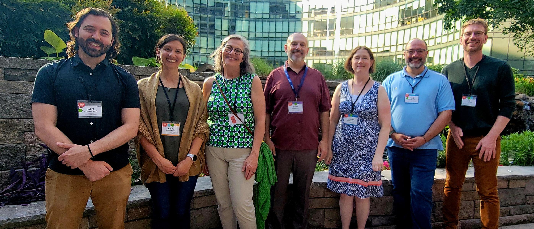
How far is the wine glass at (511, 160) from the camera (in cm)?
353.9
